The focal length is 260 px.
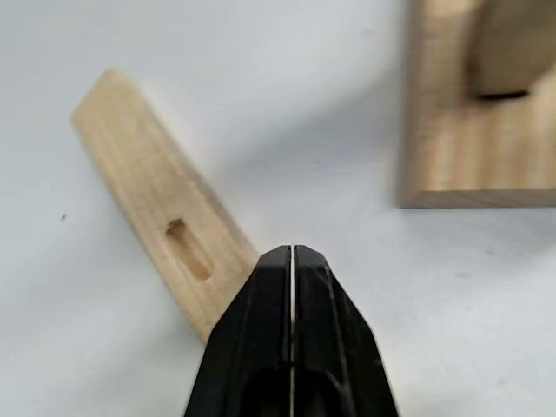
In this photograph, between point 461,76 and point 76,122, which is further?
point 76,122

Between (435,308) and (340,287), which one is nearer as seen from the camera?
(340,287)

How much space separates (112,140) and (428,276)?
6.50 inches

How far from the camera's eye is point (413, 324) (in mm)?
103

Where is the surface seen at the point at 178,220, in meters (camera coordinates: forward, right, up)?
(0.123, -0.050, 0.004)

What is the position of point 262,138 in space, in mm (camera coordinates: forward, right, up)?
(131, -11, 45)

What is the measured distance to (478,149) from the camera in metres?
0.09

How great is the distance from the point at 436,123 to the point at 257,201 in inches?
3.10

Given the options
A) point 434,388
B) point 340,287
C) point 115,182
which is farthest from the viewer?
point 115,182

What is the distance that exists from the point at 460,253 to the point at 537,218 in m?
0.03

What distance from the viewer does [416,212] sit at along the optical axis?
10.7 cm

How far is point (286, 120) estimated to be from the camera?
0.417 feet

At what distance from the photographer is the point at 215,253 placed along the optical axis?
0.12 m

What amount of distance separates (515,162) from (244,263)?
0.332ft

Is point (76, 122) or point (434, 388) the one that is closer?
point (434, 388)

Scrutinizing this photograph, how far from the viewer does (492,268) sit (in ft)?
0.32

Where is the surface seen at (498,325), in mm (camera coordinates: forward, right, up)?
(96, 78, -35)

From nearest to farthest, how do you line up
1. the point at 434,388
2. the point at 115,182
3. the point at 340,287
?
the point at 340,287 < the point at 434,388 < the point at 115,182

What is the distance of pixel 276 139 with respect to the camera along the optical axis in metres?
0.13

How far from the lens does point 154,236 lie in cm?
12.5

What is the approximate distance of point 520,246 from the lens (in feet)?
0.32

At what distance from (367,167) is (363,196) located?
0.043 feet
